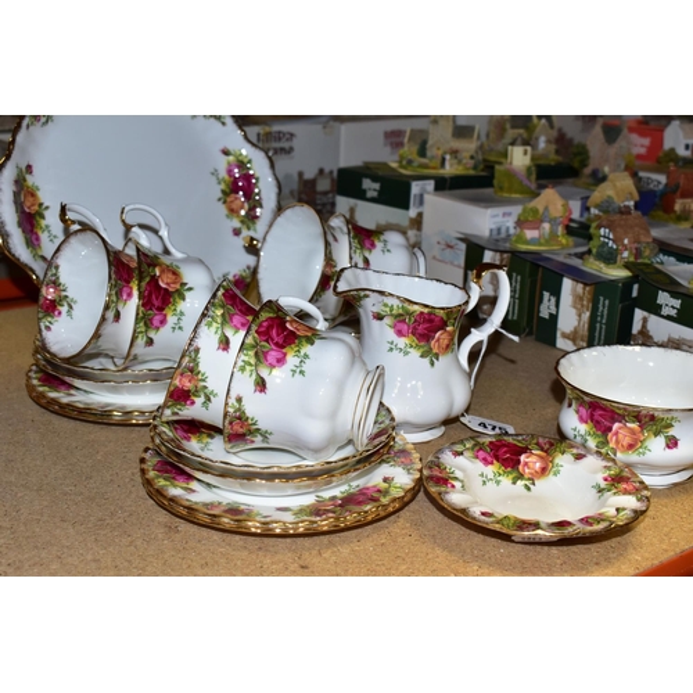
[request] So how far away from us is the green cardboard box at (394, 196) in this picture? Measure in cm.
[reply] It's about 132.6 cm away.
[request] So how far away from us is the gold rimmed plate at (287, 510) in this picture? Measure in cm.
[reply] It's about 91.0 cm away.
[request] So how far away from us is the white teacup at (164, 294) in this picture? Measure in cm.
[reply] It's about 99.7 cm away.
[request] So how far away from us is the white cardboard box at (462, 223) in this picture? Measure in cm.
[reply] It's about 127.3 cm away.
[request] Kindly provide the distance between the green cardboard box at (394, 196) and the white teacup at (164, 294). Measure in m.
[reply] approx 0.377 m
